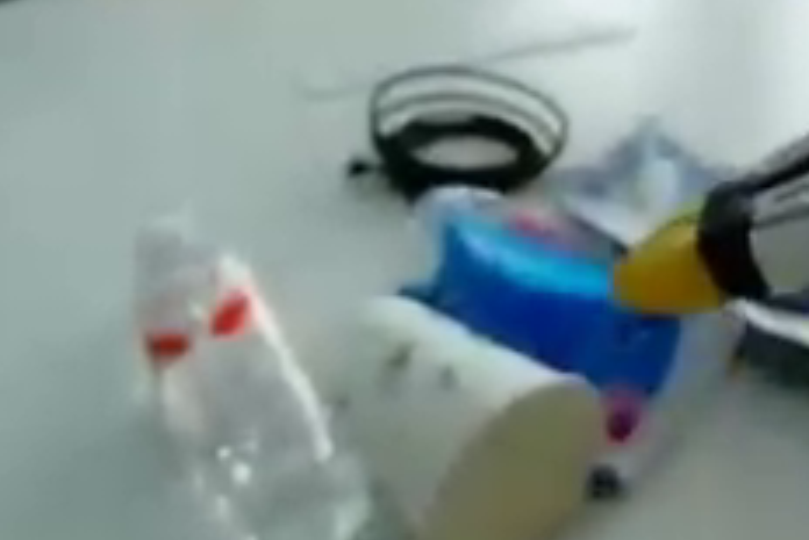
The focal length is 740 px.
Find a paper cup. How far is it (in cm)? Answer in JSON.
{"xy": [475, 440], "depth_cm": 19.7}
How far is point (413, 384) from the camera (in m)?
0.217
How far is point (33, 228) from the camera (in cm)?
39.8
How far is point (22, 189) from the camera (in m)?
0.436
